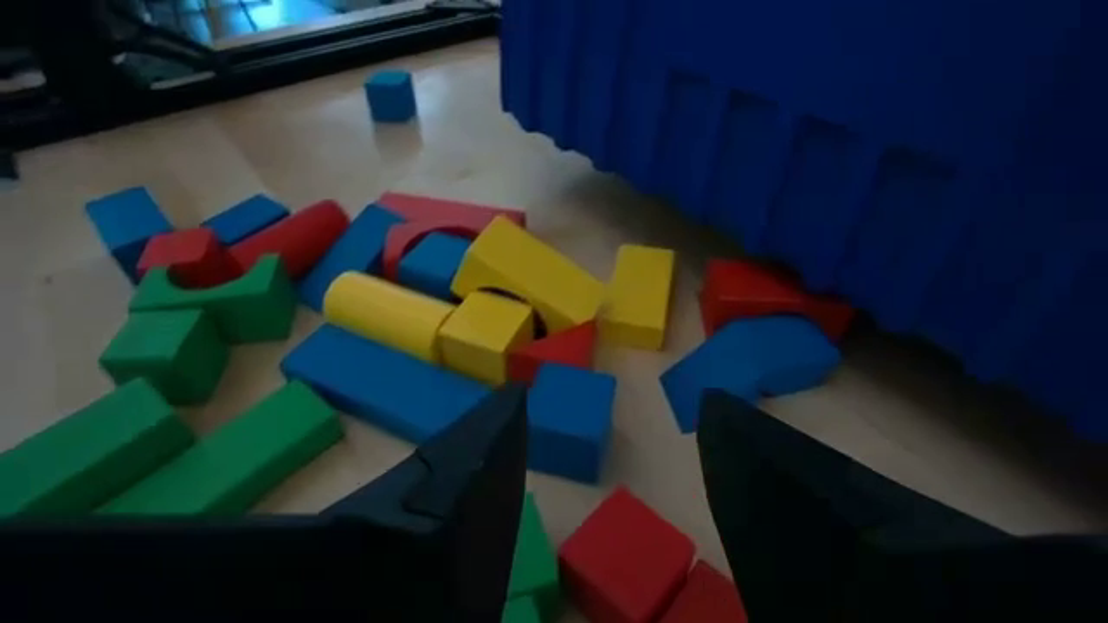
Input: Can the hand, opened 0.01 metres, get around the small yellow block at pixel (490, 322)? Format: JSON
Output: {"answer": false}
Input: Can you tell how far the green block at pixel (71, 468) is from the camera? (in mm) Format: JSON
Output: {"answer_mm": 182}
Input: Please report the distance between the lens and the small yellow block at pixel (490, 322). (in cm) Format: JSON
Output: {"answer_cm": 23.3}
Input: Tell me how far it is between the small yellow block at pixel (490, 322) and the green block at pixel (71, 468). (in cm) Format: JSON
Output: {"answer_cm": 14.8}
